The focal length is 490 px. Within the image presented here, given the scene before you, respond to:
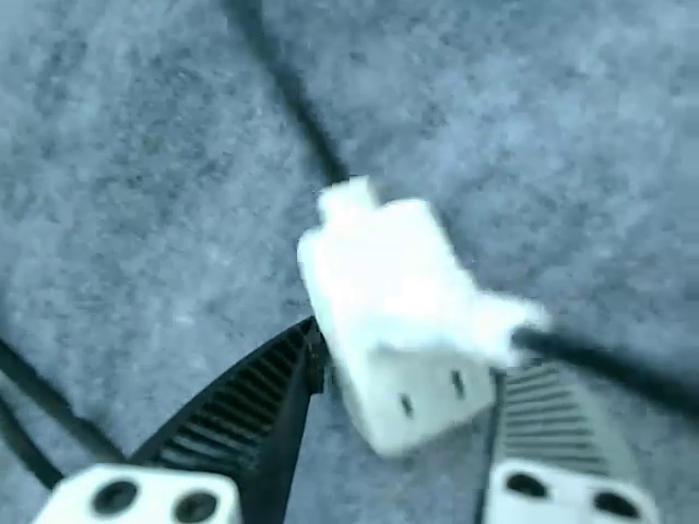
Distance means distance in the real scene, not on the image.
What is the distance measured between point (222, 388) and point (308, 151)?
54mm

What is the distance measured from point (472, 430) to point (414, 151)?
0.069m

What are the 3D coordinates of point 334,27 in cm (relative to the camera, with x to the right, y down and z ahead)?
(-0.3, -4.9, 10.3)

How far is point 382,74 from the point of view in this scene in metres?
0.104

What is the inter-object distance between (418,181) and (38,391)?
0.116m

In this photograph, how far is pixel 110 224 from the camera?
120mm

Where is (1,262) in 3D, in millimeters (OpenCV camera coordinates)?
(-89, 0, 127)

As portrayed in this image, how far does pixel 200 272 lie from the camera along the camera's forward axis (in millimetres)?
120

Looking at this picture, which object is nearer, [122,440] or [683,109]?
[683,109]

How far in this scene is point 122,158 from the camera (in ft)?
0.380

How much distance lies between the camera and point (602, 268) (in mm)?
108

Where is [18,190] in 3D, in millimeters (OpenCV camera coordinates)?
(-81, -18, 121)

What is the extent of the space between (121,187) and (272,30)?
0.166ft

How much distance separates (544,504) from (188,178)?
0.096m

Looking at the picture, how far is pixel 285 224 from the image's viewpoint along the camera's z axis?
115mm

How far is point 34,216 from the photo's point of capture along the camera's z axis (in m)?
0.122

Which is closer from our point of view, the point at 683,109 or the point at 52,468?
the point at 683,109

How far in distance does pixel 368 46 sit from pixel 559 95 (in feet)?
0.132

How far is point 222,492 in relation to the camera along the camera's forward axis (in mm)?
72

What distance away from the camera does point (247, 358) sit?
108mm

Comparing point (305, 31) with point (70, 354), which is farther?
point (70, 354)
